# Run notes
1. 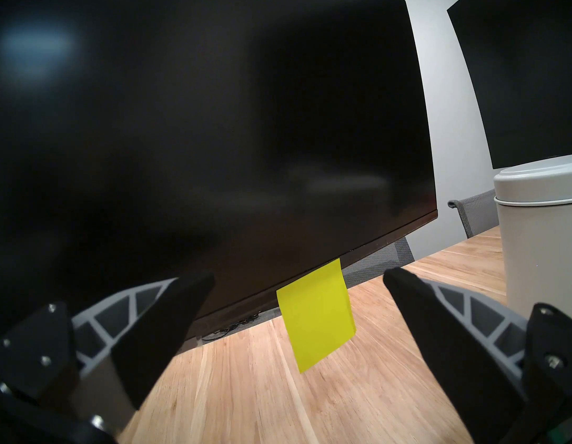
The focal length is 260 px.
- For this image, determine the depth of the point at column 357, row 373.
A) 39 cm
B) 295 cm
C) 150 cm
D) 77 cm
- A)
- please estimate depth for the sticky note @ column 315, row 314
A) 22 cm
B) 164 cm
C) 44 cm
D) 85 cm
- A)
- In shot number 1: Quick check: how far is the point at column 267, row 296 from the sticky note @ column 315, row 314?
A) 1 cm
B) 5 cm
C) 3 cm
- B)
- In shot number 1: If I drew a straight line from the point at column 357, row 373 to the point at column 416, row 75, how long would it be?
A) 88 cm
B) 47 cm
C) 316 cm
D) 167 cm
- B)
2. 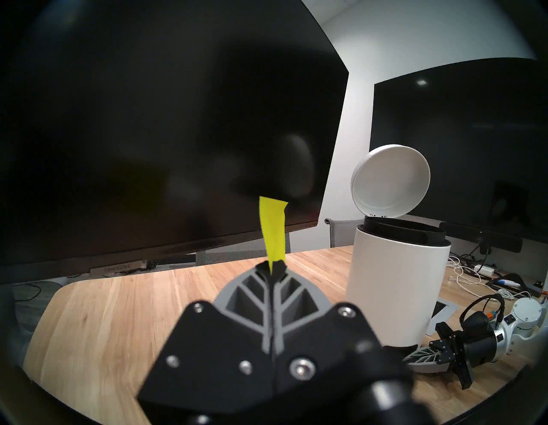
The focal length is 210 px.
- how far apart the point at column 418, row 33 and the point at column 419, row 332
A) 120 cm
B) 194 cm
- B)
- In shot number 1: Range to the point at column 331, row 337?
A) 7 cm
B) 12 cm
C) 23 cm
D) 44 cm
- C)
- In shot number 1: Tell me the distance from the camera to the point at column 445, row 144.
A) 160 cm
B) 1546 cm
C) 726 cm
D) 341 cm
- A)
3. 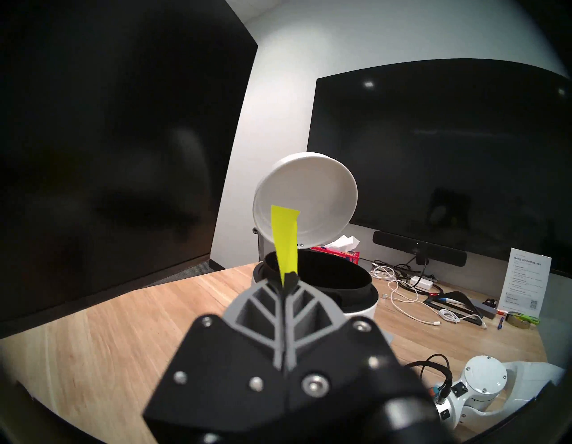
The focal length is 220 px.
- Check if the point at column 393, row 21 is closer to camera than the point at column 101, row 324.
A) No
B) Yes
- A)
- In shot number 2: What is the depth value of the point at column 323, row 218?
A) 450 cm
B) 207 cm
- B)
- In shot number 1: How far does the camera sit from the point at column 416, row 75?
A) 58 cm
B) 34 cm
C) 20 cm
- B)
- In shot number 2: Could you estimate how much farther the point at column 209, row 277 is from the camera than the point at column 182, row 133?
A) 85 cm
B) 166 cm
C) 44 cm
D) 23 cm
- C)
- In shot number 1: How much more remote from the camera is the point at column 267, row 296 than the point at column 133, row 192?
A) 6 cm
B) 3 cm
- A)
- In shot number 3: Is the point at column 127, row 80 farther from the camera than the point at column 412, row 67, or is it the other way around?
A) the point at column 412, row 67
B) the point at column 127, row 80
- A)
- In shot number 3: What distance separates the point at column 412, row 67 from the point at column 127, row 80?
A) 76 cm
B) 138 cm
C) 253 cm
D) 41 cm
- B)
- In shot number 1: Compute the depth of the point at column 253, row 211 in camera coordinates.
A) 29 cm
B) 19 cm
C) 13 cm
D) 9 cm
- B)
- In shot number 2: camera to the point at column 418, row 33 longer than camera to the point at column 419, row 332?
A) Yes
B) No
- A)
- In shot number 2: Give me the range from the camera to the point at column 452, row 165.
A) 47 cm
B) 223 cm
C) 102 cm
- C)
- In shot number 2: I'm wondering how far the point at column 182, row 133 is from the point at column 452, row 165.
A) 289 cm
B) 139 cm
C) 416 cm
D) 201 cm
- B)
